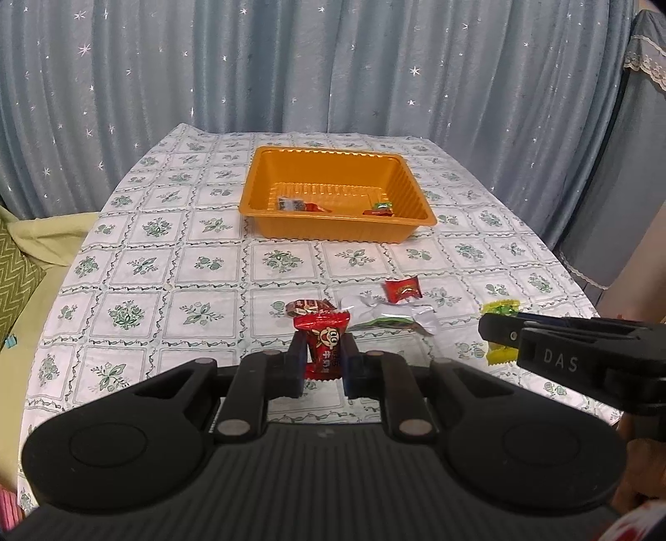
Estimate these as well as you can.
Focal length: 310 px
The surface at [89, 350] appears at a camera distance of 10.7 in.
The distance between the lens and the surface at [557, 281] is 17.1 in.
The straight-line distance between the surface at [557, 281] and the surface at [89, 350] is 27.6 in.
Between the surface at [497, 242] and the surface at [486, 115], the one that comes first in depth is the surface at [497, 242].
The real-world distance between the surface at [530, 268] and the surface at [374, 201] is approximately 12.1 in.
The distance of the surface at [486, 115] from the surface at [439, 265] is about 32.6 in.
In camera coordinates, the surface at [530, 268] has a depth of 17.8 in.
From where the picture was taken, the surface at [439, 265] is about 17.4 in away.
